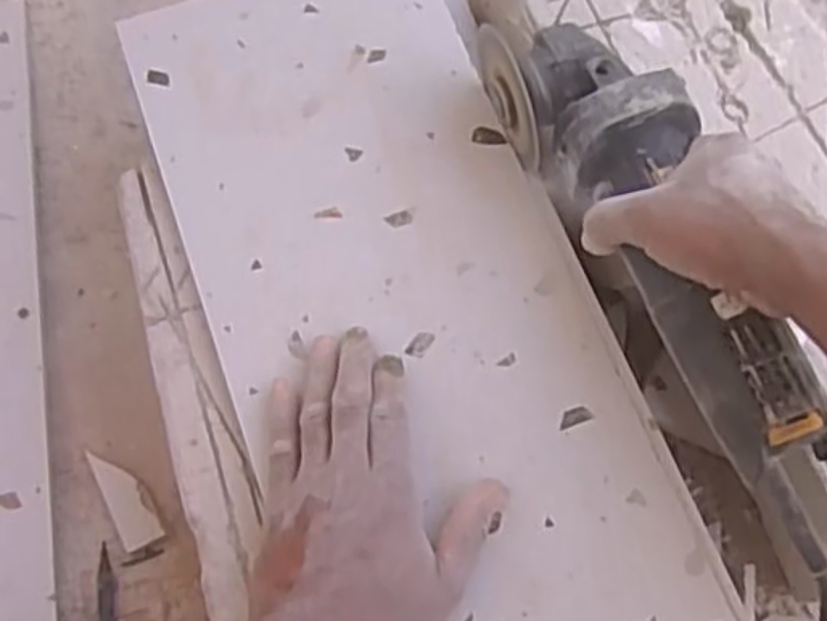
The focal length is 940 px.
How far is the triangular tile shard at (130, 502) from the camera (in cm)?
58.2
